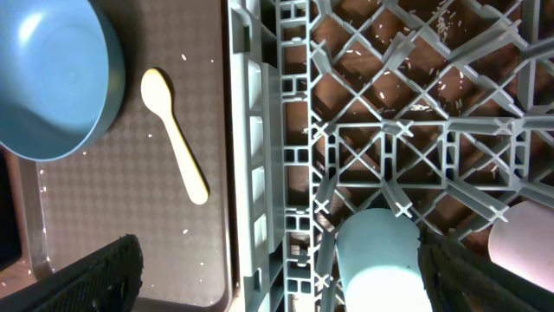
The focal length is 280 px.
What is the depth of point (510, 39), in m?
0.155
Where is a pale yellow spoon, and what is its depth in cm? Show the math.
Location: (154, 90)
Opposite edges: (146, 72), (202, 203)
Apparent size = √((202 − 146)² + (203 − 72)²) = 142 px
Actual size ≈ 15.8 cm
Depth = focal length × actual size / apparent size = 280 × 15.8 / 142 = 31.2 cm
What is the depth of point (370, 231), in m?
0.215
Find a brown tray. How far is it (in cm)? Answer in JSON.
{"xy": [106, 193], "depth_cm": 35.0}
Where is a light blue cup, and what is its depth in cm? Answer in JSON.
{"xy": [62, 73], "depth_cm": 34.3}
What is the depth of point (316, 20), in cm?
25.0
